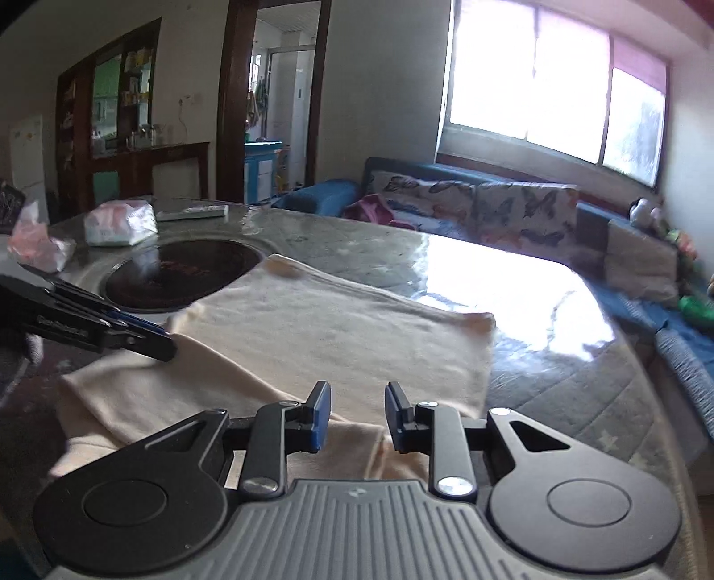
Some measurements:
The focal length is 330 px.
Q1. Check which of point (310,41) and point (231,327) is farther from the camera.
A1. point (310,41)

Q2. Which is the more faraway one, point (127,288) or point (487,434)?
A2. point (127,288)

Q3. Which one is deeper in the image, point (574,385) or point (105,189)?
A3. point (105,189)

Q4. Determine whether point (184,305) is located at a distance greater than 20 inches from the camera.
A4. no

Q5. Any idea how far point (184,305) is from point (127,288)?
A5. 4.1 inches

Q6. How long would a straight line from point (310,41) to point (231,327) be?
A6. 175.1 inches

